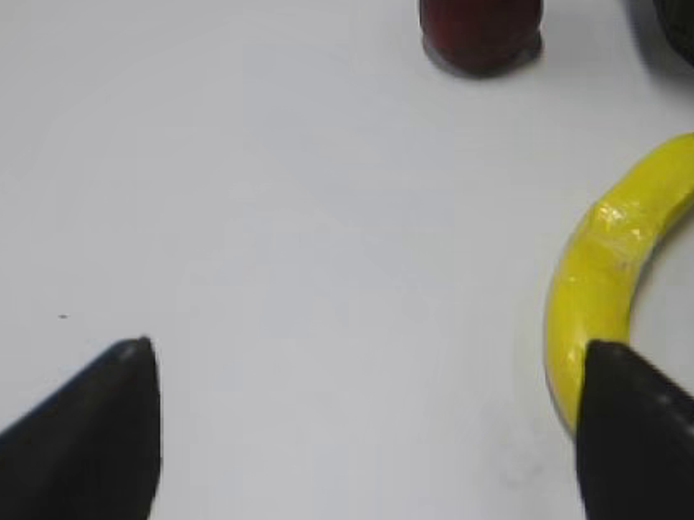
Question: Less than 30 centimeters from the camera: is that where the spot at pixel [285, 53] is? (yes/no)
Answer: No

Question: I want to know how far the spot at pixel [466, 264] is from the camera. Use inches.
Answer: 15.3 inches

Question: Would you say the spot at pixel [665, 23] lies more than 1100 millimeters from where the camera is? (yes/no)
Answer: No

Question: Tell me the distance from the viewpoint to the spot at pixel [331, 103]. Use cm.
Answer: 45.6 centimeters

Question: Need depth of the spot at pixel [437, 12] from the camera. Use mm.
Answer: 439 millimeters

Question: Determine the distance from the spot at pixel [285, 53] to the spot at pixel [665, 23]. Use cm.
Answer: 22.2 centimeters

